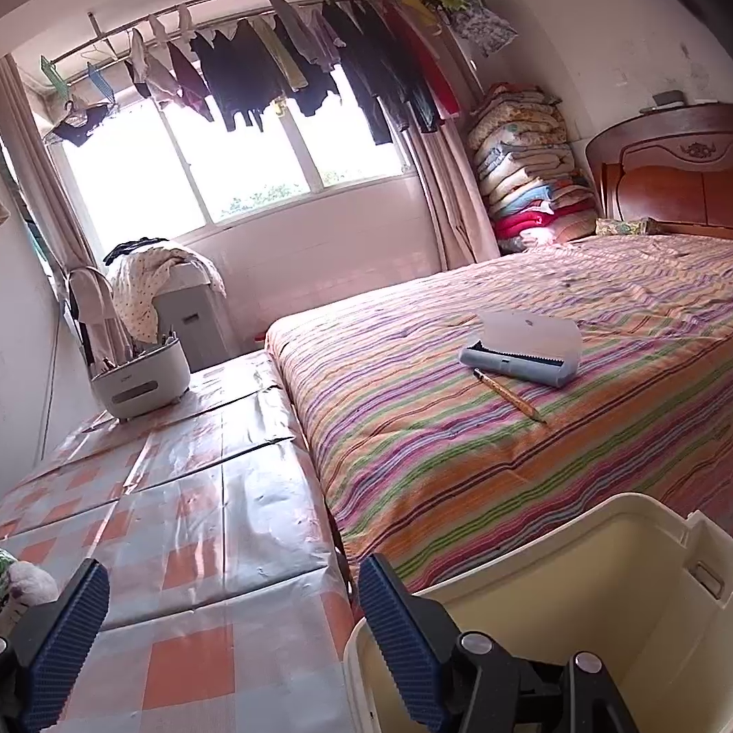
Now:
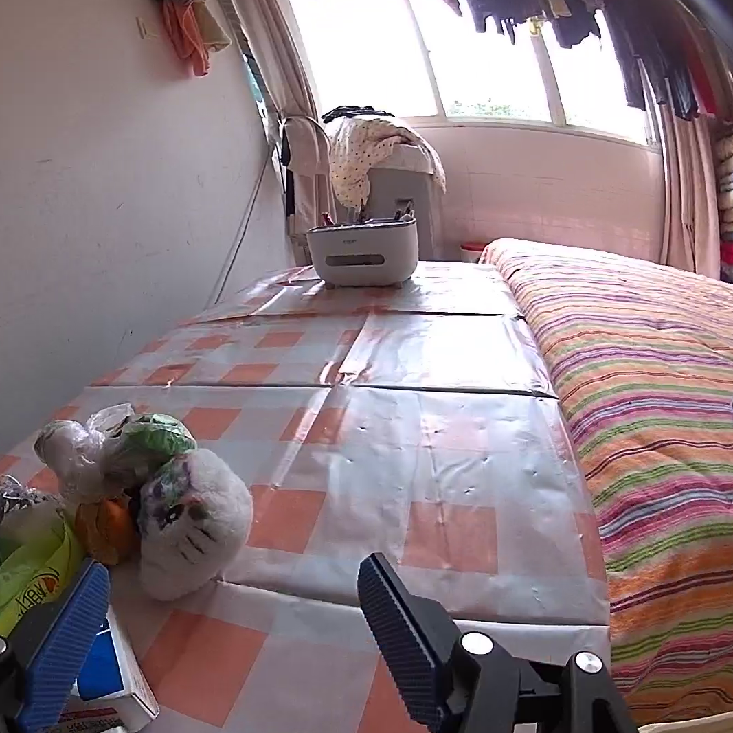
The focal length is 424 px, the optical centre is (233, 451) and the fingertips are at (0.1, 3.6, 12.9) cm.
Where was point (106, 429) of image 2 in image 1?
out of view
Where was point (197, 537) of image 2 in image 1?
[20, 609]
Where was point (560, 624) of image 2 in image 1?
[282, 581]
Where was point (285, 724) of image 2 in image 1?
[100, 703]
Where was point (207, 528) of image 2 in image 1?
[23, 601]
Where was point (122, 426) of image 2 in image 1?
out of view
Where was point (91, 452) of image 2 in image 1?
out of view
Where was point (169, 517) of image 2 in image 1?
[2, 604]
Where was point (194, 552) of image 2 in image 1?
[20, 618]
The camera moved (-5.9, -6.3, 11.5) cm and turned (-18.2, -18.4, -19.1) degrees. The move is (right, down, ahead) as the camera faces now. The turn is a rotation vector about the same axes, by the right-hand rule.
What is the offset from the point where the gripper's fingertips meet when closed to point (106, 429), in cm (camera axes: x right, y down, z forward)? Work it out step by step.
Same point in image 1: out of view, so can't triangulate
Depth by eye ≈ 28.9 cm
Right of the camera ≈ -9.0 cm
Down from the camera ≈ -1.6 cm
From the fingertips = (right, down, depth) - fingertips = (-9.0, -1.6, 28.9) - (0.1, 3.6, 12.9) = (-9.1, -5.2, 16.0) cm
Is that point where the fingertips would close? no
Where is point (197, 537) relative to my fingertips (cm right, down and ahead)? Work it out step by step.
Same point in image 1: (20, 609)
Lens distortion: too large to triangulate
Depth by eye ≈ 21.0 cm
Right of the camera = (x - centre x) × depth / focal length = (197 - 233) × 21.0 / 424 = -1.8 cm
Down from the camera = (y - centre y) × depth / focal length = (537 - 451) × 21.0 / 424 = 4.3 cm
From the fingertips = (right, down, depth) - fingertips = (-1.8, 4.3, 21.0) - (0.1, 3.6, 12.9) = (-1.9, 0.7, 8.1) cm
Is that point where the fingertips would close? no
